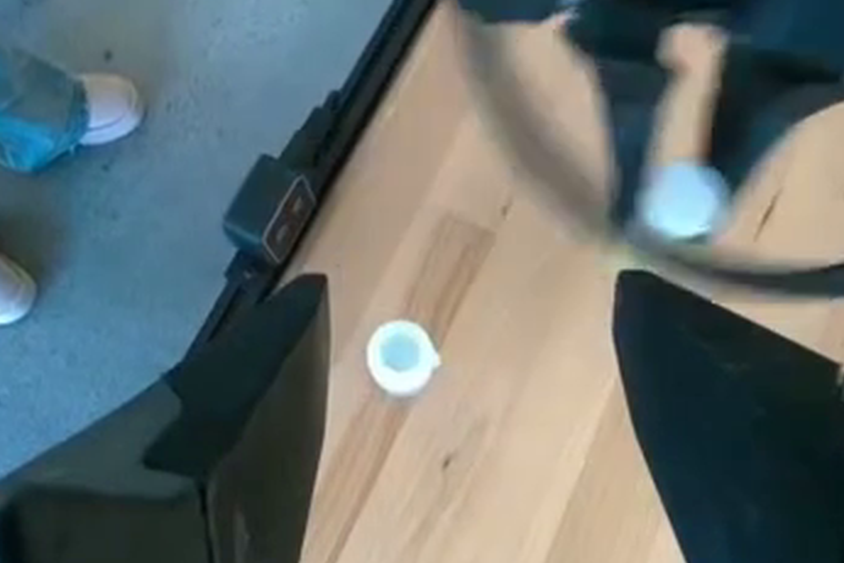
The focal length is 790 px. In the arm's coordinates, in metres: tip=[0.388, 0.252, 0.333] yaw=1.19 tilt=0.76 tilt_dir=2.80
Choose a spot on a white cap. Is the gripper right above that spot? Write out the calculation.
White cap: pixel (402, 351)
Where the gripper would land: (433, 449)
Gap right in the image ~ -0.015 m
Gap up in the image ~ 0.041 m
Image right, in the arm's axes = (cos(yaw), sin(yaw)) = (cos(1.19), sin(1.19)) = (0.372, 0.928)
Image up, in the arm's axes = (-sin(yaw), cos(yaw)) = (-0.928, 0.372)
Move = gap right * image right + gap up * image up = -0.015 * (0.372, 0.928) + 0.041 * (-0.928, 0.372) = (-0.044, 0.001) m
Target = tip + move = (0.388, 0.252) + (-0.044, 0.001) = (0.344, 0.253) m
Distance to move = sqrt((-0.044)**2 + 0.001**2) = 0.044 m
Lined up (within 0.02 m)? 0.044 >= 0.02, so no
